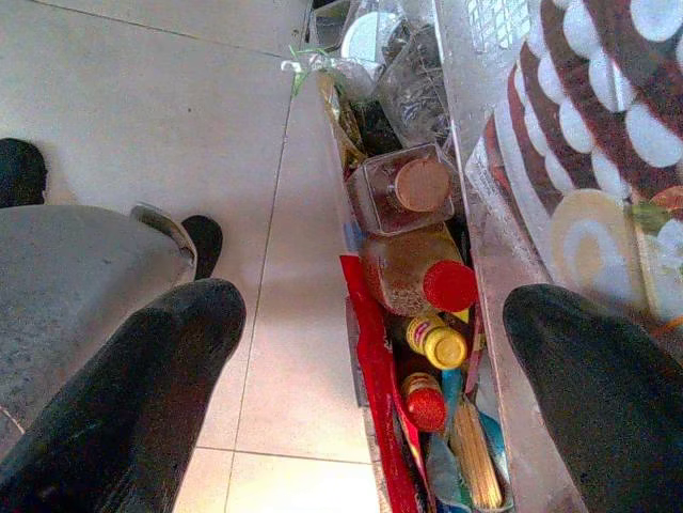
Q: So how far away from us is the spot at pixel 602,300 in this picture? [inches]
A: 4.0 in.
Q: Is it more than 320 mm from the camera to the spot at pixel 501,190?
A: no
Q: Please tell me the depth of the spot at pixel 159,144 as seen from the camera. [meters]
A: Approximately 0.600 m.
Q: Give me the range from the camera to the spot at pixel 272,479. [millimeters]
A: Depth: 692 mm.
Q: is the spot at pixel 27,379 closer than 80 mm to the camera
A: no
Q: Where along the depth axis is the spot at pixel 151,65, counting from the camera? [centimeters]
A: Around 58.4 cm.
